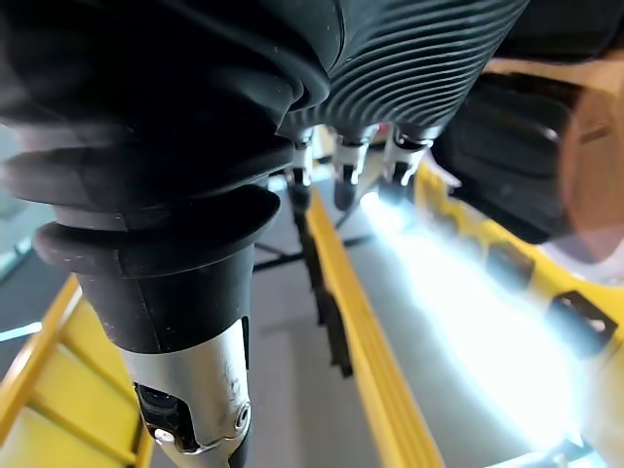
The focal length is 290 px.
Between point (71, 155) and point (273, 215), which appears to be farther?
point (273, 215)

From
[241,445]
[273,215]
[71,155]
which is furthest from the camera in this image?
[241,445]

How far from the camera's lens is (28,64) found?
40 millimetres

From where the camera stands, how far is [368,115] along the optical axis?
0.387 ft

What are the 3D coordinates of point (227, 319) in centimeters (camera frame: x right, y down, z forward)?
(-2.1, 2.0, 8.1)

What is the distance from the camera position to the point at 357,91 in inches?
4.09

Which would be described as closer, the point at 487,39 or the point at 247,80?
the point at 247,80

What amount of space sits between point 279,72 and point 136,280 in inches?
2.11

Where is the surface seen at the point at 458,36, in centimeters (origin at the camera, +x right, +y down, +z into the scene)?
(4.6, -6.3, 8.8)

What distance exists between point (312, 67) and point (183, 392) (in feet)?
0.29

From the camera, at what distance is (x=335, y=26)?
0.206ft

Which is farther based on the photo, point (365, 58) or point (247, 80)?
point (365, 58)

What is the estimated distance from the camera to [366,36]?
0.262ft

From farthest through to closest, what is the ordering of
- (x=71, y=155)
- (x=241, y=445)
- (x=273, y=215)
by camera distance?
1. (x=241, y=445)
2. (x=273, y=215)
3. (x=71, y=155)

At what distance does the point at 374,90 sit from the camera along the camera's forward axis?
105 mm

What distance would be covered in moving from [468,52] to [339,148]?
0.09 meters

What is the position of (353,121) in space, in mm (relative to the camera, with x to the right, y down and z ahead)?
(20, -51, 120)

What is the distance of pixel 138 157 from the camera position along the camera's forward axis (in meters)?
0.05

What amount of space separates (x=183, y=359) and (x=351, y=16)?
3.87 inches

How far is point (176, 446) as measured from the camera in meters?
0.09

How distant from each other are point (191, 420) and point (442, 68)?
13.9 cm

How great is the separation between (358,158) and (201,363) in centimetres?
15.2

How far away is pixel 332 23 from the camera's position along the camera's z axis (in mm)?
62
